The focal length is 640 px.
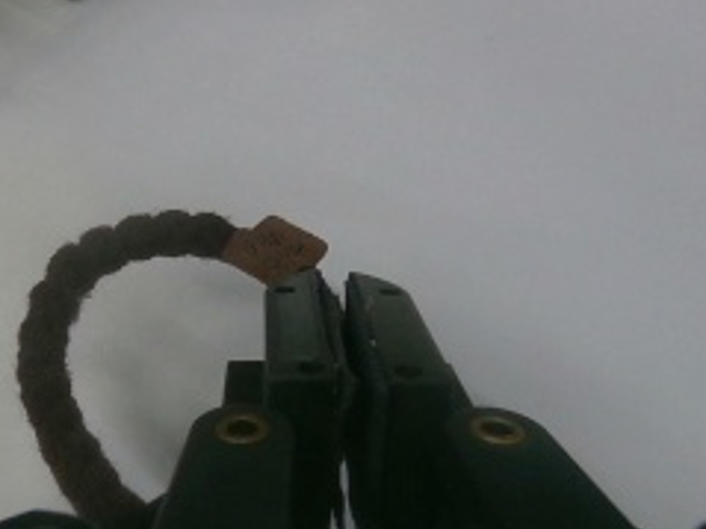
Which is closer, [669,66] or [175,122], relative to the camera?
[175,122]

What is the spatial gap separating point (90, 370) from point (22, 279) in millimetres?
35

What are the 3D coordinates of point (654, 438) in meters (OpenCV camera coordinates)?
(0.069, 0.041, 0.156)

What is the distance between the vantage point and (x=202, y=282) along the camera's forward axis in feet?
0.550

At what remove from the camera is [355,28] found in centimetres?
22.8

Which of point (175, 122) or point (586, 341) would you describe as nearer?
point (586, 341)

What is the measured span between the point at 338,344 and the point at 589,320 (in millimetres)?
102

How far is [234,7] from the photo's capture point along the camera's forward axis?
230 millimetres

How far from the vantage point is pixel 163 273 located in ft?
0.552

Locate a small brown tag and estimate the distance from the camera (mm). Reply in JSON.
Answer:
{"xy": [282, 249], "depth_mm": 113}

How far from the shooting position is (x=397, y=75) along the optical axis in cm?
21.6

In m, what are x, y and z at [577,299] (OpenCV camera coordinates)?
(0.057, 0.009, 0.175)

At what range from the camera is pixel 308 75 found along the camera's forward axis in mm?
214

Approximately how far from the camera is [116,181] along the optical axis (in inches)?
7.22

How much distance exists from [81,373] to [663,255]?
15.6cm

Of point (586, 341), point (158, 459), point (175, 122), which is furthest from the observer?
point (175, 122)

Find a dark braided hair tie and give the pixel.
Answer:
(57, 364)

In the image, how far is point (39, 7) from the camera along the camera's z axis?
223mm

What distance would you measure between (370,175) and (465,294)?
4.6cm
